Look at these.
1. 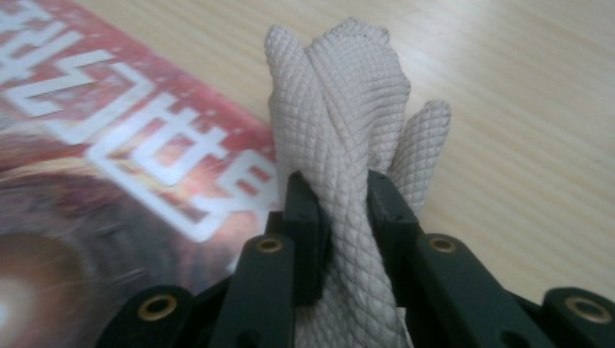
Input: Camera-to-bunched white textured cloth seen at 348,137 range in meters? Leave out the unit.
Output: 0.088
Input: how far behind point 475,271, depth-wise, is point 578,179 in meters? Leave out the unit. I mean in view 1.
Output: 0.094
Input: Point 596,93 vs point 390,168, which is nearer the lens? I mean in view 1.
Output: point 390,168
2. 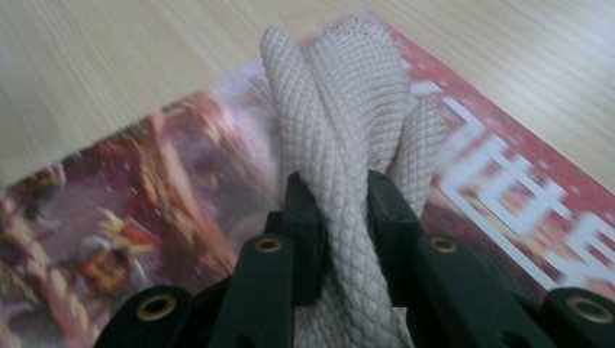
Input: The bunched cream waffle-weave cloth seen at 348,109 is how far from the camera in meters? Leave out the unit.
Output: 0.091
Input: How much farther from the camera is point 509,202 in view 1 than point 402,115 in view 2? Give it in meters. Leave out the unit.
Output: 0.035
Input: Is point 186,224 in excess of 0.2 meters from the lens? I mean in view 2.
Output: No.
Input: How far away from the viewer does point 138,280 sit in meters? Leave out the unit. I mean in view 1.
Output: 0.096
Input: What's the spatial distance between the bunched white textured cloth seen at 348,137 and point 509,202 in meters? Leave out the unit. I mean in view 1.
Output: 0.098
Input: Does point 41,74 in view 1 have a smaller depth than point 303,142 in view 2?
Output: No.
